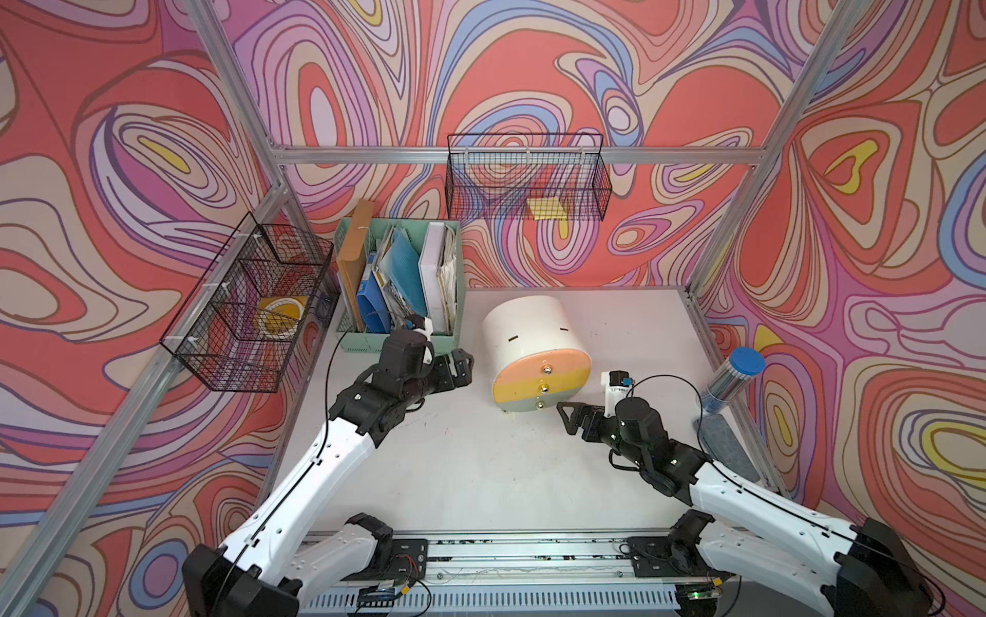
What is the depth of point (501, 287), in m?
1.258
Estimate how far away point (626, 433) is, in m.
0.636
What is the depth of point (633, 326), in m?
1.132
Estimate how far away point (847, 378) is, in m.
0.718
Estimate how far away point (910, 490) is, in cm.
61.4
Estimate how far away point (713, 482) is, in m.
0.552
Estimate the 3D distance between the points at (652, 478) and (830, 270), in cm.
56.8
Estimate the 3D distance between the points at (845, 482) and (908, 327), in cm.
31.7
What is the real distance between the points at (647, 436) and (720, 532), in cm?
21.2
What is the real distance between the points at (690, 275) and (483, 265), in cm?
67.9
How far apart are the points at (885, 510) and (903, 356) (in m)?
0.271
